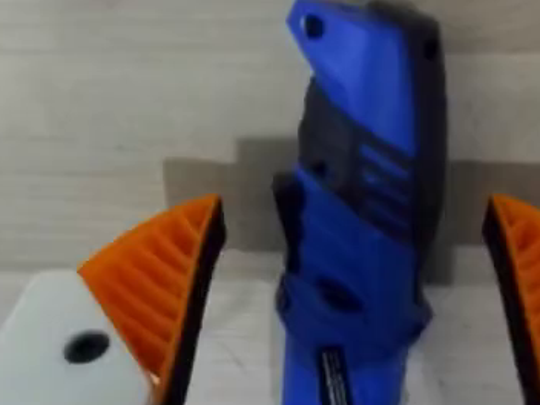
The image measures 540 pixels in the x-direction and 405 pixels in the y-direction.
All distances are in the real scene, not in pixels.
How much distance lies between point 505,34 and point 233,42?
0.305 ft

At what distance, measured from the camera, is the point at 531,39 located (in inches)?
7.09

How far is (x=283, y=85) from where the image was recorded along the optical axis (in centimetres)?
20.2

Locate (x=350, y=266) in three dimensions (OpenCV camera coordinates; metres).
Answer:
(0.027, 0.021, 0.185)

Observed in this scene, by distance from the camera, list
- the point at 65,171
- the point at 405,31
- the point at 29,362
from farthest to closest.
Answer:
the point at 65,171 > the point at 405,31 > the point at 29,362

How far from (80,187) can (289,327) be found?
101 millimetres

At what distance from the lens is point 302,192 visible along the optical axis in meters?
0.18

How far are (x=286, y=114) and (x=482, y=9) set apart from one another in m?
0.08

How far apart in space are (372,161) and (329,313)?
57 mm

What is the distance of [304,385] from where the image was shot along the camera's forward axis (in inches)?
8.54

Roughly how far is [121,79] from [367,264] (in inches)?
4.38

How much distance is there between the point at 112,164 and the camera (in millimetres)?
228

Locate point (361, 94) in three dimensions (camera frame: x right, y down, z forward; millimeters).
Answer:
(27, -32, 163)

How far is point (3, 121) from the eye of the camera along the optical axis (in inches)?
8.98

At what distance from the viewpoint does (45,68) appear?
0.22m

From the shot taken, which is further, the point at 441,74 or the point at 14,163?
the point at 14,163

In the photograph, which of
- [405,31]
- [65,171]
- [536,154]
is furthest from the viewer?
[65,171]

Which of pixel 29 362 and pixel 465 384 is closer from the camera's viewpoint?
pixel 29 362

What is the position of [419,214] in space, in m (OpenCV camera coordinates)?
(0.049, 0.004, 0.178)

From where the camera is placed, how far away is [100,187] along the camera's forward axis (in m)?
0.23

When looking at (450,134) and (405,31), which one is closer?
(405,31)

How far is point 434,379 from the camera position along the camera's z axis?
0.812ft
